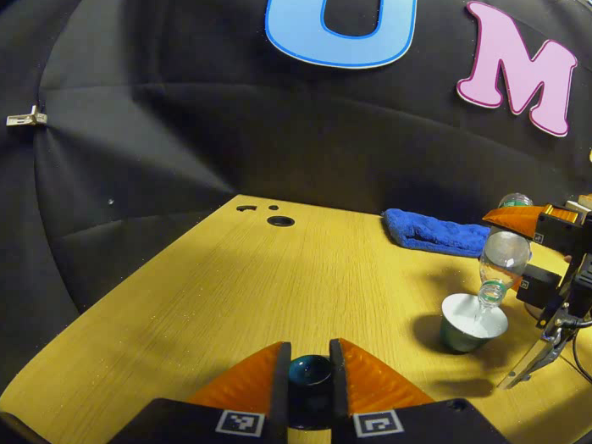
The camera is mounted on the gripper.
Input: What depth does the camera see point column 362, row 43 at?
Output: 40.7 centimetres.
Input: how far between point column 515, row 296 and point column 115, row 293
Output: 58.1 centimetres.
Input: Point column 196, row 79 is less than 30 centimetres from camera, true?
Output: Nope.
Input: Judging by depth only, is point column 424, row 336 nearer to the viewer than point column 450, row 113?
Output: Yep.
